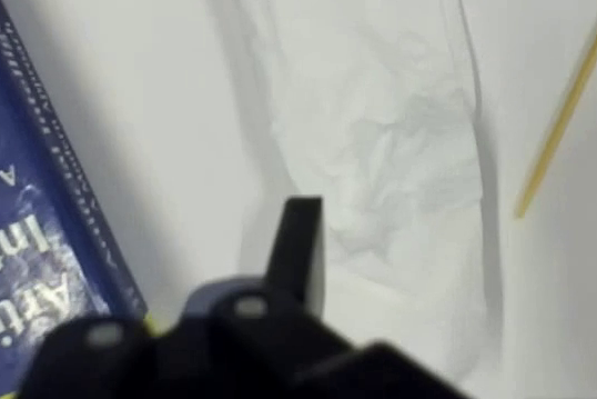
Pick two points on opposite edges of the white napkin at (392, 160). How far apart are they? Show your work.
True size ≈ 9.1 cm
Endpoints: (292, 188), (475, 138)
Size in the image = √((475 − 292)² + (188 − 138)²) = 190 px
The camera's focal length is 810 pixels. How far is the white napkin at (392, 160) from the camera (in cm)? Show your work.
Depth = focal length × true size / size in the image = 810 × 9.1 / 190 = 38.8 cm
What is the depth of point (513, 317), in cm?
40.2
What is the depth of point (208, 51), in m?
0.374
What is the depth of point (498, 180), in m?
0.397
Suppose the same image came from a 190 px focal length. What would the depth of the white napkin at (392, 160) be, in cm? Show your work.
Depth = focal length × true size / size in the image = 190 × 9.1 / 190 = 9.1 cm
